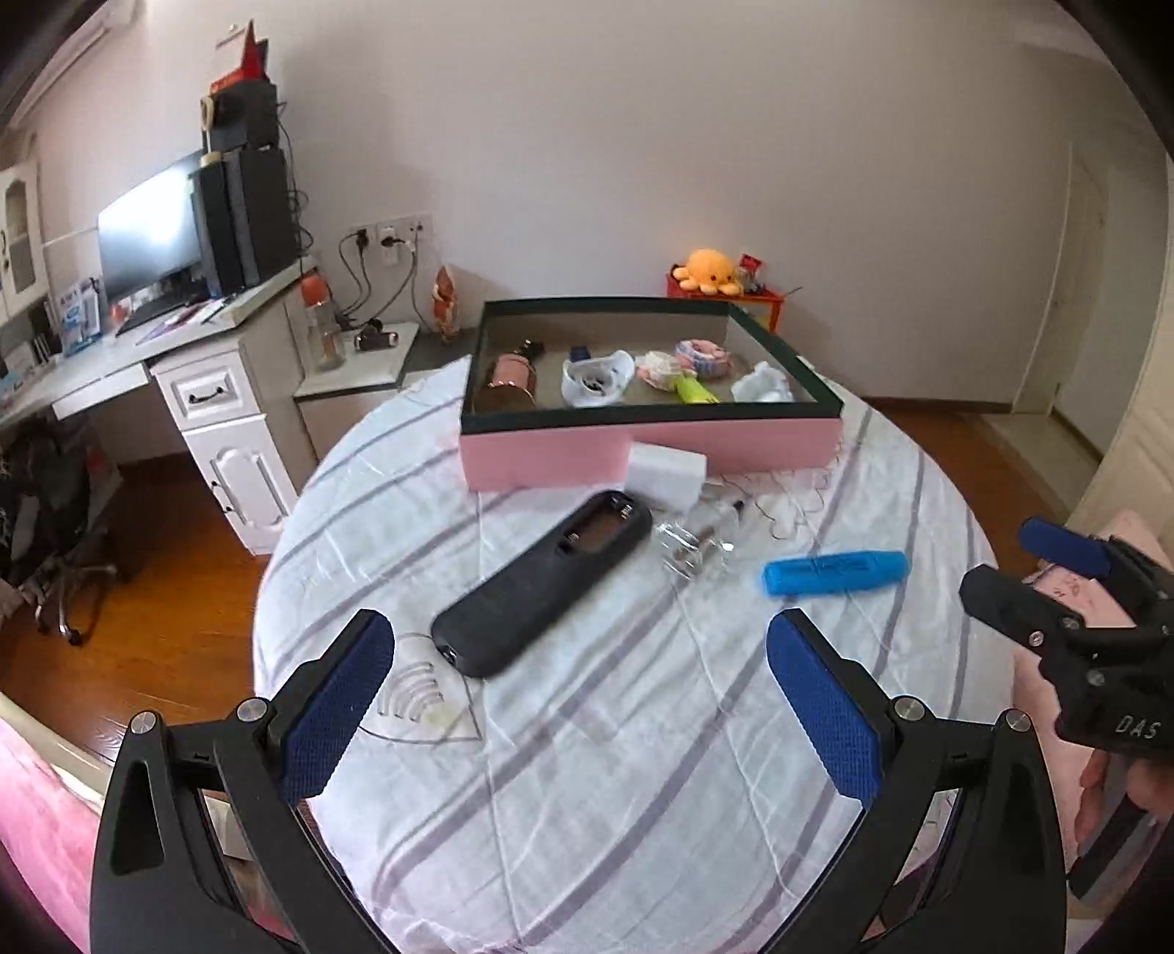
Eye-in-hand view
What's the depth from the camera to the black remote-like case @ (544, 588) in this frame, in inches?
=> I'd estimate 9.1 inches.
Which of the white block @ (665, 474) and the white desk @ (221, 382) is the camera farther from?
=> The white desk is farther.
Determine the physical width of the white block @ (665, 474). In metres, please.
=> roughly 0.048 metres
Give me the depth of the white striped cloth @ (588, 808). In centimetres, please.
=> Somewhere near 15.0 centimetres.
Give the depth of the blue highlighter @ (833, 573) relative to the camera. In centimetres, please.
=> Depth: 23.2 centimetres.
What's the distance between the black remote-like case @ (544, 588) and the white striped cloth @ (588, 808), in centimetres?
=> Estimated: 11.4 centimetres.
